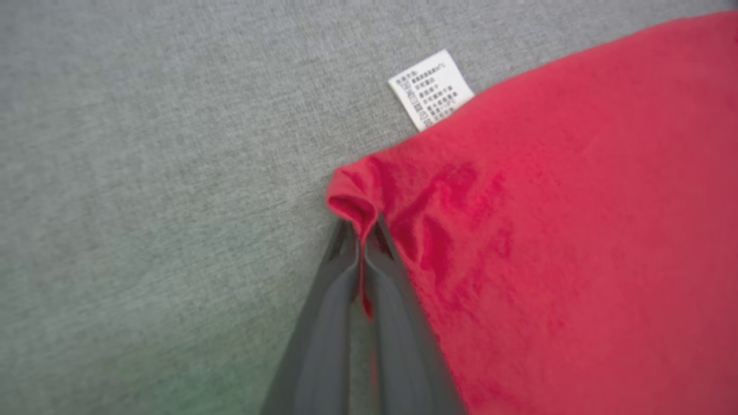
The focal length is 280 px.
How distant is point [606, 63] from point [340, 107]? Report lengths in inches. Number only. 4.6
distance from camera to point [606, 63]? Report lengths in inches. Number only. 4.5
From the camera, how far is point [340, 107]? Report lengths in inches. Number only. 3.9
